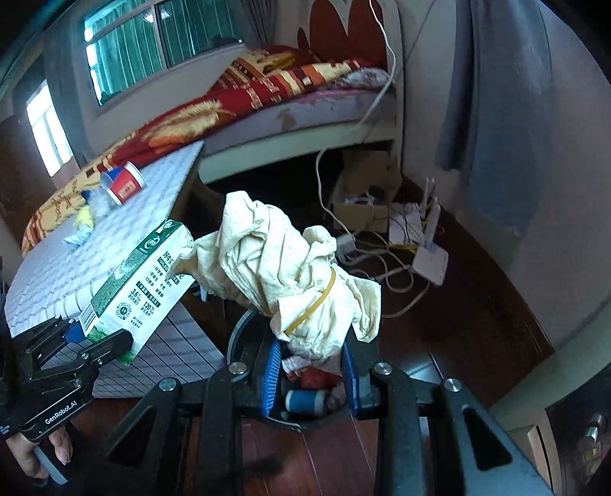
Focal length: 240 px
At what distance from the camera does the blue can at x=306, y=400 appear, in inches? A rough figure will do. Close to 17 in.
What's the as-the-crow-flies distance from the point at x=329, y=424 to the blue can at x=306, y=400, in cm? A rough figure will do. Roughly 20 cm in a straight line.
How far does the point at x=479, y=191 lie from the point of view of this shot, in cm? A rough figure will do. 38 cm, roughly.
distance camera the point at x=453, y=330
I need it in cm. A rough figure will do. About 54 cm.
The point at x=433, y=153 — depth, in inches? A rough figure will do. I'd estimate 27 in.
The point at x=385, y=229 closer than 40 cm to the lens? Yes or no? no
